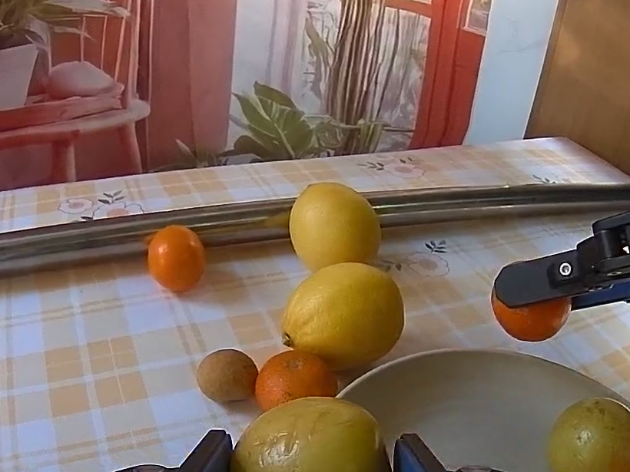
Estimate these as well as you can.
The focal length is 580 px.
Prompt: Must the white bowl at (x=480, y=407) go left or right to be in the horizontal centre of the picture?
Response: left

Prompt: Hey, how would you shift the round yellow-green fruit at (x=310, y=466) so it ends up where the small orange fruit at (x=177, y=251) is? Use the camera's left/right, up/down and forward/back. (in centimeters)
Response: left 7.7, up 7.0 and forward 19.5

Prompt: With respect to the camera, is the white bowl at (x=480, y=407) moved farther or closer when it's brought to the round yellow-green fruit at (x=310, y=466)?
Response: closer

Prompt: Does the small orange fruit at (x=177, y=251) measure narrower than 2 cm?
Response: no

